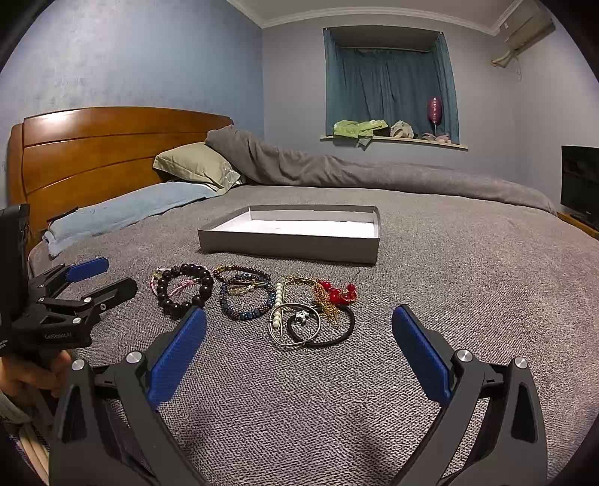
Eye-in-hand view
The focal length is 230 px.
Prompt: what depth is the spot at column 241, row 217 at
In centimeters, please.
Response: About 50.8 cm.

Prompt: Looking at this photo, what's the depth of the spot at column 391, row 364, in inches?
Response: About 6.0 in.

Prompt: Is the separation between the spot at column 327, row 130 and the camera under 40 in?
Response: No

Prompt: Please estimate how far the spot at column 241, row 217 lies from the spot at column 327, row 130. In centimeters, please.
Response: Approximately 214.1 cm.

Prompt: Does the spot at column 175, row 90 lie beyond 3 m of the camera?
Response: No

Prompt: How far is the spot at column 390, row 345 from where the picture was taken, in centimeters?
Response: The spot at column 390, row 345 sits about 16.6 cm away.

